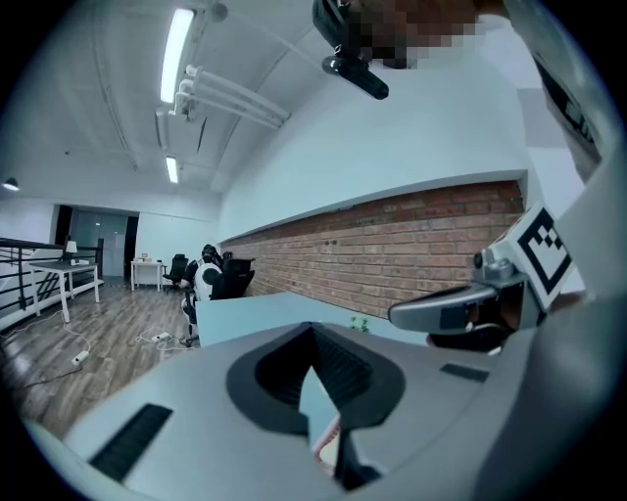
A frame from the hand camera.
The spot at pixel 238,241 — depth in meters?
2.83 metres
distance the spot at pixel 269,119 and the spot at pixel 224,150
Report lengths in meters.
1.53 metres
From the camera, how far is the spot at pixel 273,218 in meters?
1.42 metres
